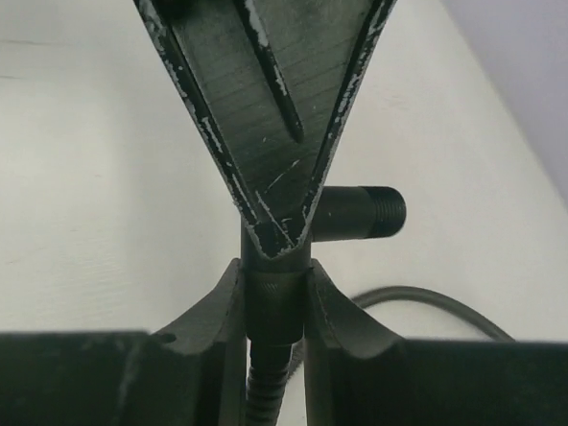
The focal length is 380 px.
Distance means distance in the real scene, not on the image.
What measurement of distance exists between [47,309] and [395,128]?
42.0 centimetres

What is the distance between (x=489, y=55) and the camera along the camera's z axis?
24.51 inches

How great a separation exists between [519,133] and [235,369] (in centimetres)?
64.9

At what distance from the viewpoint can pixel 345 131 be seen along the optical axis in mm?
442

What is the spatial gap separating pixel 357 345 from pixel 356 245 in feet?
1.020

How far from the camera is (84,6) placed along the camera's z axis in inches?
14.92

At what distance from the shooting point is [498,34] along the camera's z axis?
60.6cm

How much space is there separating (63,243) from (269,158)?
0.233 m

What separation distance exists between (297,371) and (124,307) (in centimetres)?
14.2

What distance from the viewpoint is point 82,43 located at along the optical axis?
35.8 cm

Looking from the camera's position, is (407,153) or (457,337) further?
(407,153)

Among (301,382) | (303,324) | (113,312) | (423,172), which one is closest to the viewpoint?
(303,324)

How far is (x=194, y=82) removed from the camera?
94 mm

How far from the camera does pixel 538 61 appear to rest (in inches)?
21.88

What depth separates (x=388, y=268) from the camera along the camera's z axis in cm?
37.6

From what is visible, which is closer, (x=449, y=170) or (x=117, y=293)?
(x=117, y=293)

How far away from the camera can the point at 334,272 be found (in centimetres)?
34.9

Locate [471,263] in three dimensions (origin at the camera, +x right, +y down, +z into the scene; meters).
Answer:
(0.215, 0.058, 0.425)

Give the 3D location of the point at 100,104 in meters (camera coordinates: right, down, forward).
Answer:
(-0.165, -0.097, 0.335)

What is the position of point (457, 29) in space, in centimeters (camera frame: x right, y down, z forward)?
(30.8, -32.6, 67.0)

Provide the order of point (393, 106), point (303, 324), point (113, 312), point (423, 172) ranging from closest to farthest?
point (303, 324) < point (113, 312) < point (423, 172) < point (393, 106)

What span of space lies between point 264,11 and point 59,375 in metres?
0.088

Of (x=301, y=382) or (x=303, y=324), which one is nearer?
(x=303, y=324)
